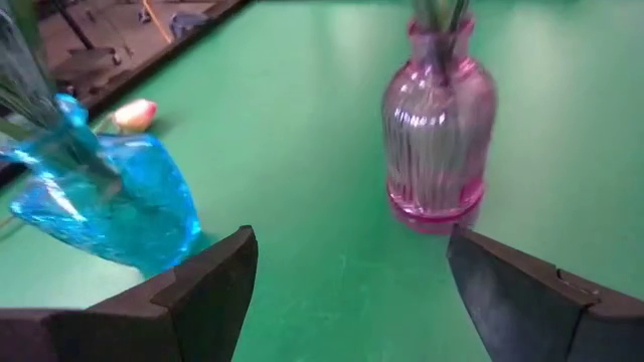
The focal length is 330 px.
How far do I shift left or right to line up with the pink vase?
4.4 cm right, more or less.

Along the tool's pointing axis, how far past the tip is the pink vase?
Something like 6.3 cm.

